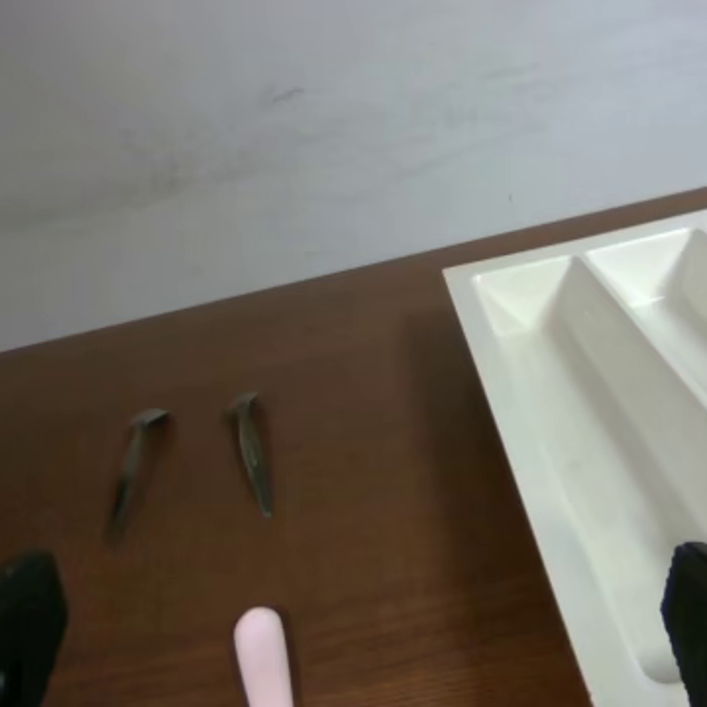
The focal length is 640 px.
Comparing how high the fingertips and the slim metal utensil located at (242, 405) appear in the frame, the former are lower.
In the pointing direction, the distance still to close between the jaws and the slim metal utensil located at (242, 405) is 32 centimeters.
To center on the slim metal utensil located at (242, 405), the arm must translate left.
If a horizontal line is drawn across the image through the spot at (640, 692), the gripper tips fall above it.
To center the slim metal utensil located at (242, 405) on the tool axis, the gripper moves 9 centimeters to the left and 16 centimeters down.
